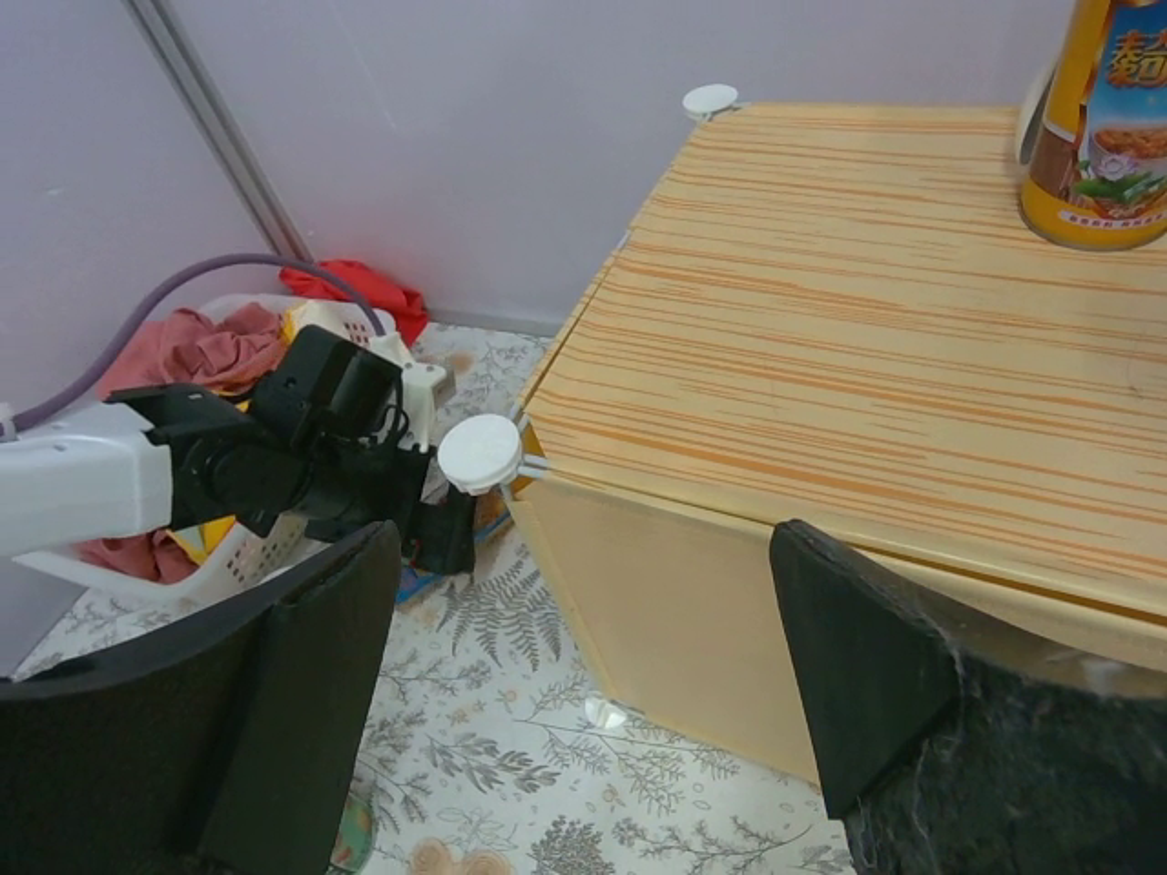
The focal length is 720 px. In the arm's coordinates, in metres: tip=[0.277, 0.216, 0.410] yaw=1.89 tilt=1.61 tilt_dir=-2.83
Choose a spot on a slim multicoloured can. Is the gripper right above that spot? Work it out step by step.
Slim multicoloured can: pixel (1096, 181)
Where the gripper would land: (649, 713)
Error right in the picture ≈ 0.208 m
Error up in the picture ≈ 0.202 m
Picture right, in the arm's axes = (cos(yaw), sin(yaw)) = (cos(1.89), sin(1.89)) = (-0.314, 0.949)
Picture up, in the arm's axes = (-sin(yaw), cos(yaw)) = (-0.949, -0.314)
Move = error right × picture right + error up × picture up = 0.208 × (-0.314, 0.949) + 0.202 × (-0.949, -0.314) = (-0.257, 0.134) m
Goal = tip + move = (0.277, 0.216) + (-0.257, 0.134) = (0.020, 0.350) m
Distance to move = √((-0.257)² + 0.134²) = 0.290 m
Lined up (within 0.02 m)? 0.290 ≥ 0.02, so no
